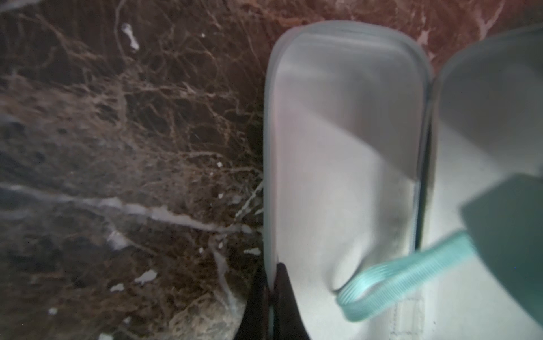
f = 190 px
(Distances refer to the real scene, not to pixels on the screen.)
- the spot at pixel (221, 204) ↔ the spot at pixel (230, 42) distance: 71 millimetres.
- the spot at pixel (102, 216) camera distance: 79 millimetres.
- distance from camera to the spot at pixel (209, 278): 93 millimetres.
